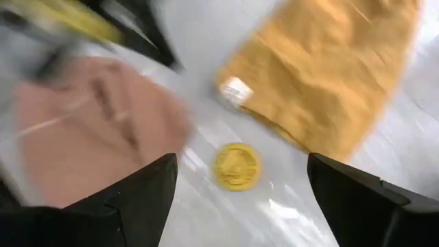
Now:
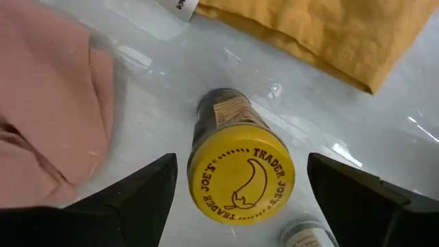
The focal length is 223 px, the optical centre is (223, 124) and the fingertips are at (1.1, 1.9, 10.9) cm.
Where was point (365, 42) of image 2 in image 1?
[324, 138]
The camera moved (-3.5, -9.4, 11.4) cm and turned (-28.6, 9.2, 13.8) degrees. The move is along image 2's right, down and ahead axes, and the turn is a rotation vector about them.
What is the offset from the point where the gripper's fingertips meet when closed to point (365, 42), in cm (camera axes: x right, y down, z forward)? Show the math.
In image 1: (324, 138)
Lens distortion: small
Without the rotation = (324, 138) rotated by (28.6, -9.2, -13.8) degrees = (279, 0)
Shift in x = 279 - 365 = -86 px
Pixels from centre = 279 - 223 = 56 px
Depth = (focal length × move right - pixels from centre × move ahead) / shift = (223 × (-3.5) - 56 × 11.4) / (-86) = (-780.5 - 638.4) / (-86) = -1418.9 / (-86) = 16.5 cm
Right of the camera = (x - centre x) × depth / focal length = (365 - 223) × 16.5 / 223 = 10.5 cm
Down from the camera = (y - centre y) × depth / focal length = (42 - 124) × 16.5 / 223 = -6.1 cm
Offset = (right, down, depth) - fingertips = (10.5, -6.1, 16.5) - (1.1, 1.9, 10.9) = (9.4, -8.0, 5.6) cm
Would closing now pinch that exact spot? no
